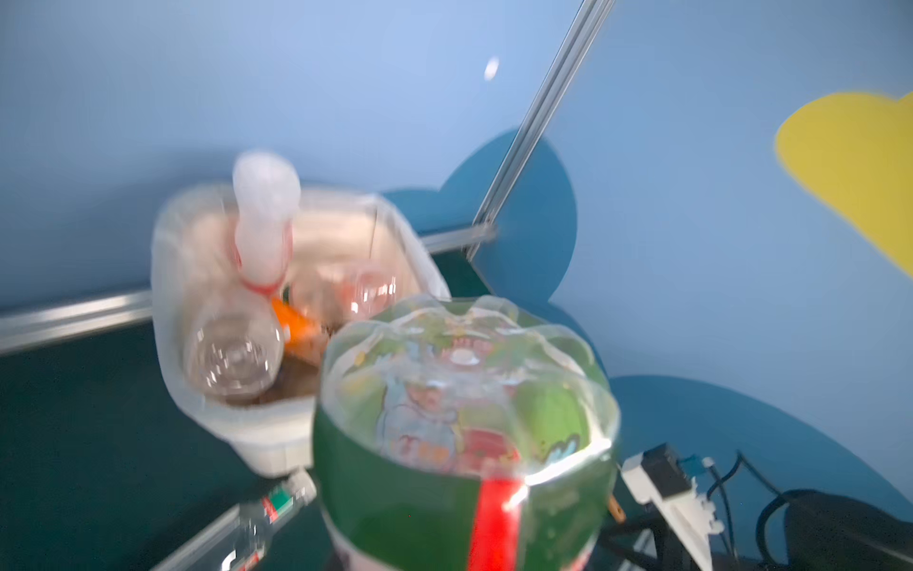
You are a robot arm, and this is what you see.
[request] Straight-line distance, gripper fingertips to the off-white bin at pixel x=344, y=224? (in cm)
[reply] 35.3 centimetres.
